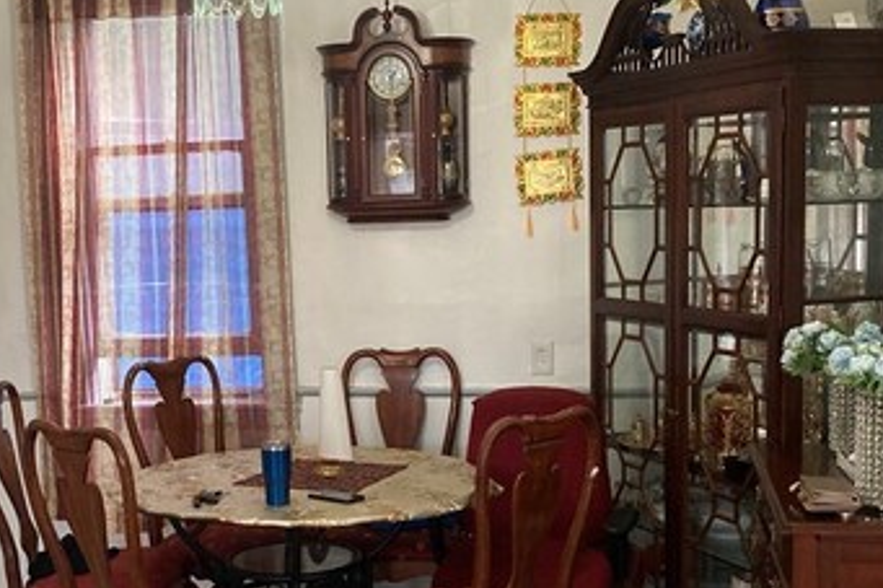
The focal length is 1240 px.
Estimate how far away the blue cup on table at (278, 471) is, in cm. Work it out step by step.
Edge pixels: (276, 442), (276, 509)
Real span: about 17.1 cm
Span in the image = 509 - 442 = 67 px
Distance from the camera = focal length * real span / span in the image = 1240 * 17.1 / 67 = 316.5 cm
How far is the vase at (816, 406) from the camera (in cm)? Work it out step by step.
Edge pixels: (815, 375), (815, 443)
Real span: about 16.5 cm
Span in the image = 443 - 375 = 68 px
Distance from the camera = focal length * real span / span in the image = 1240 * 16.5 / 68 = 300.9 cm
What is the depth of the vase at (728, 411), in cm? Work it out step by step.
Edge pixels: (736, 357), (736, 457)
Real span: about 26.2 cm
Span in the image = 457 - 357 = 100 px
Distance from the camera = focal length * real span / span in the image = 1240 * 26.2 / 100 = 324.9 cm
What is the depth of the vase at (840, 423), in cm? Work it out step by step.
Edge pixels: (838, 382), (840, 456)
Real span: about 15.4 cm
Span in the image = sqrt((840 - 838)^2 + (456 - 382)^2) = 74 px
Distance from the camera = focal length * real span / span in the image = 1240 * 15.4 / 74 = 258.1 cm
